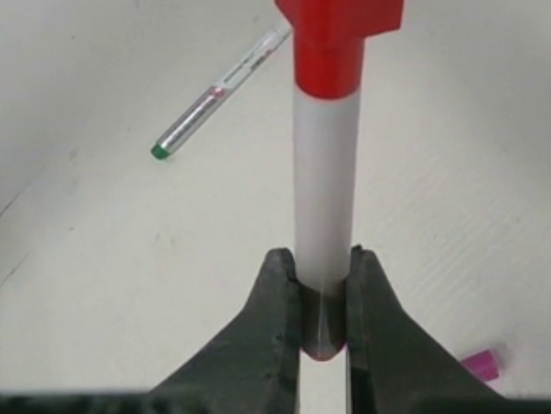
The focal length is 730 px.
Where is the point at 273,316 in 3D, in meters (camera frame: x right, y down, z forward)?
(0.000, 0.015, 0.104)

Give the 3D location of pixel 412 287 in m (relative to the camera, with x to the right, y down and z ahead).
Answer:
(0.065, 0.038, 0.343)

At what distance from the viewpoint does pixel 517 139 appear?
0.334 metres

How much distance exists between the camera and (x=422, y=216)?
349 mm

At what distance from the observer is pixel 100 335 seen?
1.406 feet

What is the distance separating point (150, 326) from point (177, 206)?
0.224 feet

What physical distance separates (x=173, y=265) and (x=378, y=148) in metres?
0.133

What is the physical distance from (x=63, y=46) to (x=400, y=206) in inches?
10.75

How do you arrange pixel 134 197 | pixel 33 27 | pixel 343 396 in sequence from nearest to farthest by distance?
pixel 343 396 < pixel 134 197 < pixel 33 27

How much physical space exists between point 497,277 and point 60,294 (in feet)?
0.855

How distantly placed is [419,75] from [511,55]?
0.154ft

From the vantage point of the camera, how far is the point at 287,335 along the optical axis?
0.098 metres

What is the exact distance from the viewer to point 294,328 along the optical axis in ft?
0.331

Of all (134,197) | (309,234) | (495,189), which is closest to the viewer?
(309,234)

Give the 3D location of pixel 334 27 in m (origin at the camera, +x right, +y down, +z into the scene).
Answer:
(0.007, -0.020, 0.082)

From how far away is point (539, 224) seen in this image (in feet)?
1.051

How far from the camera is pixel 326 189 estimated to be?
103mm

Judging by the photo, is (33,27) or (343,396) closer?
(343,396)

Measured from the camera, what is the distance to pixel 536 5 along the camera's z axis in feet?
1.128

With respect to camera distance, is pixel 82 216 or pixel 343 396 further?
pixel 82 216

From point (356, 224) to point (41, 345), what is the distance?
210 millimetres

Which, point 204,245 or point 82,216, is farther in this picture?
point 82,216

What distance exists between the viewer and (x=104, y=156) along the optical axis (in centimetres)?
45.9
